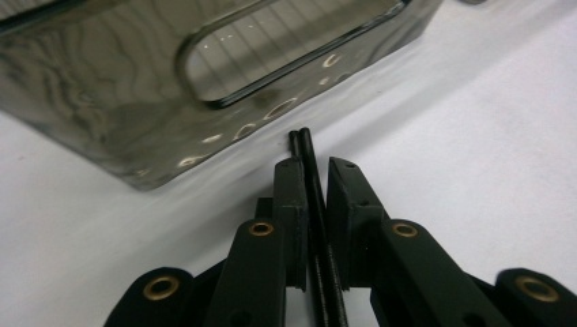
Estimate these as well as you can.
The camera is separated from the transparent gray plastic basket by 2.6 inches.
